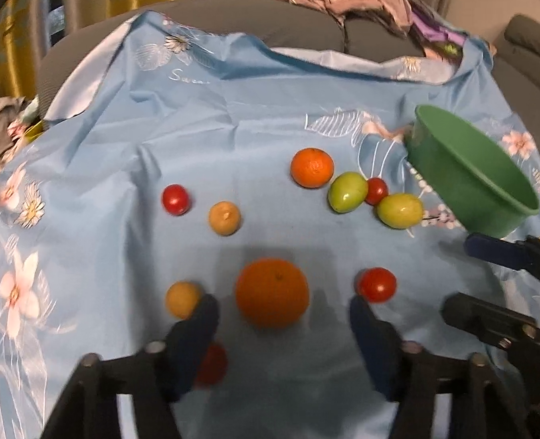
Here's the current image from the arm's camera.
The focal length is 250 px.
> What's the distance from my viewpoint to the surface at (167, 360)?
0.067 m from the camera.
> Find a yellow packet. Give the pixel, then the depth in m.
This photo doesn't show any yellow packet.
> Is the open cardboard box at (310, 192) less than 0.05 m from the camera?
I don't see an open cardboard box.
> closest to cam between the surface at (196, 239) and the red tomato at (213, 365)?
The red tomato at (213, 365).
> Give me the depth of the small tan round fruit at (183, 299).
Looks like 0.140 m.
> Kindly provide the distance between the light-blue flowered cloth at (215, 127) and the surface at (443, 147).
Roughly 0.232 m in a straight line.
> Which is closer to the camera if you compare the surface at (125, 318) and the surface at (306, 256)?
The surface at (125, 318) is in front.
